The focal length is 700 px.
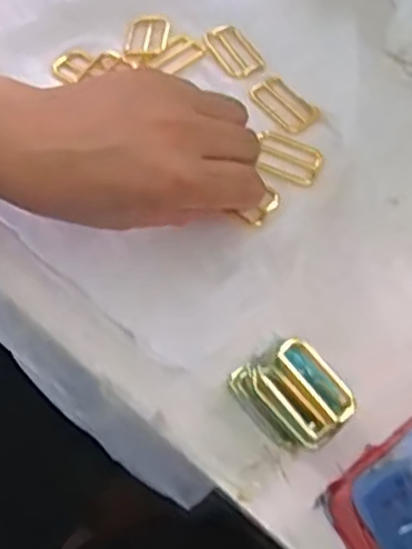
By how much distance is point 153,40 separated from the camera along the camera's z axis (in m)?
0.489

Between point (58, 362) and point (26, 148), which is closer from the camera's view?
point (26, 148)

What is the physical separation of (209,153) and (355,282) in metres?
0.128

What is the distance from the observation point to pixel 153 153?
13.29 inches

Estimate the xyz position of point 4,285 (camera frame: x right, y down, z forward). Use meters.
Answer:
(-0.116, 0.006, 0.395)

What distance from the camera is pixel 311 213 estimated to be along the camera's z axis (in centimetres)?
43.7

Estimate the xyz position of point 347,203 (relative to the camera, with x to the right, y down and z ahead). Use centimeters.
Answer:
(8.6, -4.5, 44.5)

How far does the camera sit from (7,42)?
465mm

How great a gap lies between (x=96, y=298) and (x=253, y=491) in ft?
0.420

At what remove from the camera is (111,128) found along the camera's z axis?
0.338 meters

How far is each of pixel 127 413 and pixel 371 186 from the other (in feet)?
0.683

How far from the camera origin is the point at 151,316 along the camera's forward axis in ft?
1.270

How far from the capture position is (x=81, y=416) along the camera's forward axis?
384mm

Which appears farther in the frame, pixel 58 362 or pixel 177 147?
pixel 58 362

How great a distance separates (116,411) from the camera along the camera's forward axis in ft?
1.250

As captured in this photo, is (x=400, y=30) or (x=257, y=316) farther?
(x=400, y=30)

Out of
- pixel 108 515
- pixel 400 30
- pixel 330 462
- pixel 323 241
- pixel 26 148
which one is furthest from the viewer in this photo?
pixel 108 515

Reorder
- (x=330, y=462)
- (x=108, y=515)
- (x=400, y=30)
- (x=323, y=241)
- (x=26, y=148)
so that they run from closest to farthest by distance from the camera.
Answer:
(x=26, y=148) → (x=330, y=462) → (x=323, y=241) → (x=400, y=30) → (x=108, y=515)

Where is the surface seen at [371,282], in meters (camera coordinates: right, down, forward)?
(0.095, 0.003, 0.428)

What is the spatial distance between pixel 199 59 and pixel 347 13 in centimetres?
11.9

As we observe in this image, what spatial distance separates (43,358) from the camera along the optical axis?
0.390m

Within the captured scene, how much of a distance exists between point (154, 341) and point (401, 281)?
152 mm

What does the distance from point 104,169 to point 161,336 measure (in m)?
0.101
